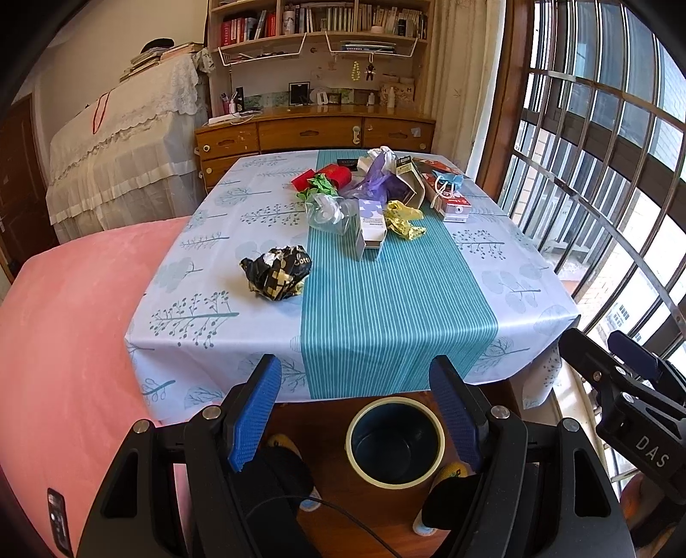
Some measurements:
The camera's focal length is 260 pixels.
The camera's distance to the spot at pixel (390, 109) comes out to 1138 mm.
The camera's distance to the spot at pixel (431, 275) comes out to 280 mm.
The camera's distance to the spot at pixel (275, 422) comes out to 749 mm.
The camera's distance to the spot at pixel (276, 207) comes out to 388 mm.
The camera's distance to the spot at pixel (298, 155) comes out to 612 mm.
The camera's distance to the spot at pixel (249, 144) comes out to 1010 mm.
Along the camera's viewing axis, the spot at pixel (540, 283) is 283 mm out.
